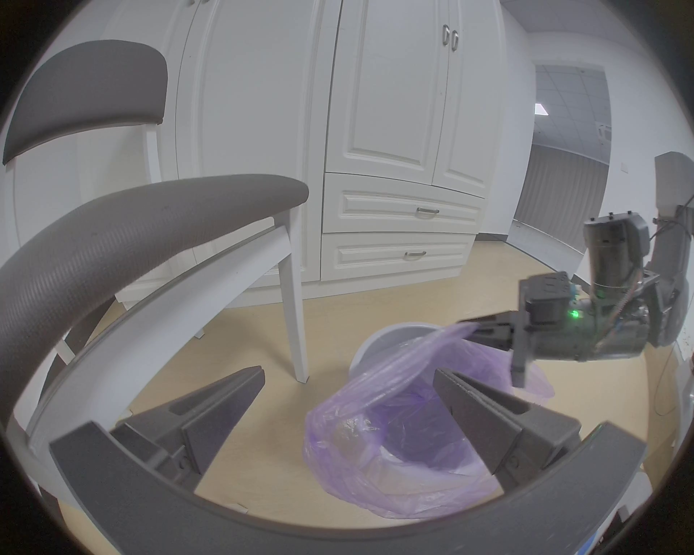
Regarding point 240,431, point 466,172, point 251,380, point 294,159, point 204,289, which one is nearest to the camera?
point 251,380

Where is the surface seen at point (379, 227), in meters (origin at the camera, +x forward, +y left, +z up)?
(0.630, -0.114, 0.173)

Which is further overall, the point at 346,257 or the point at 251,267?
the point at 346,257

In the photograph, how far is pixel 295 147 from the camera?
41.9cm

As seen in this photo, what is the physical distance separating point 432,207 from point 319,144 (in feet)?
1.516

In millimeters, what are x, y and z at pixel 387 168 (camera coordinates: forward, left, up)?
(527, -128, 340)

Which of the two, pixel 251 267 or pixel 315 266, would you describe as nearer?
pixel 251 267

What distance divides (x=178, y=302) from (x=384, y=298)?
2.339ft

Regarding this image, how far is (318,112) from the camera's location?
1.264 ft

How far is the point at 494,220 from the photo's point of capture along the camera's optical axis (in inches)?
64.18

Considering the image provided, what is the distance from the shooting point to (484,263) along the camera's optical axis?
47.34 inches

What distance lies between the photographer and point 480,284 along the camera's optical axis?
919mm

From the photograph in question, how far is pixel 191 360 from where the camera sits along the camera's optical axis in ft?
1.346

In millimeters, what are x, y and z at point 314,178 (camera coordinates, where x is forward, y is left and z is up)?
(480, 89, 277)

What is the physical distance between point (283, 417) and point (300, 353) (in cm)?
16.6

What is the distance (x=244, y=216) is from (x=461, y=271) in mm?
1202

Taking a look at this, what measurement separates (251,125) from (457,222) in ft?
2.711

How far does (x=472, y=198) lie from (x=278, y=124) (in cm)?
80.3

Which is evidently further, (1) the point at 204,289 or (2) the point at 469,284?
(2) the point at 469,284

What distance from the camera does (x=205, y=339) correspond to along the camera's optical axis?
48.0 centimetres

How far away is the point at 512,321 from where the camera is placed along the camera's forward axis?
15.8 centimetres

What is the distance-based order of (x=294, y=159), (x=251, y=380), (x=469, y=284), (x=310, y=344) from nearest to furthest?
(x=251, y=380) < (x=294, y=159) < (x=310, y=344) < (x=469, y=284)

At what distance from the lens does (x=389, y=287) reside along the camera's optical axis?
0.819 m
